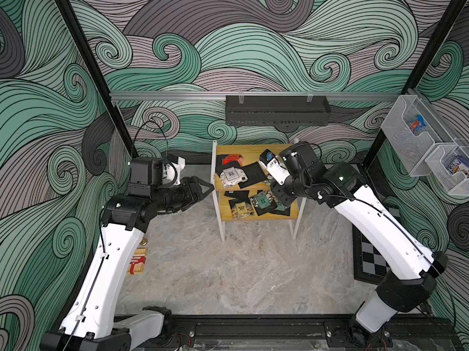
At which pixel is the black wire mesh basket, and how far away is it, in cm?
(244, 110), 97.1 cm
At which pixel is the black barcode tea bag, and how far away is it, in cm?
(240, 198), 90.1 cm
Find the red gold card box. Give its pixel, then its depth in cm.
(137, 259), 89.1 cm
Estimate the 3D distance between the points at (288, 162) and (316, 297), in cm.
56.0
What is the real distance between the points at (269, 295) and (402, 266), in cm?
50.8
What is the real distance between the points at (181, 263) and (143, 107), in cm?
67.4
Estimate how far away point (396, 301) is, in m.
0.46
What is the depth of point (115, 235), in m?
0.43
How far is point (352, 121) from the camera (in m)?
1.09
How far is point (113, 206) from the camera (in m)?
0.45
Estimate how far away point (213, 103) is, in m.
1.03
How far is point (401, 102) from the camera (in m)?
0.86
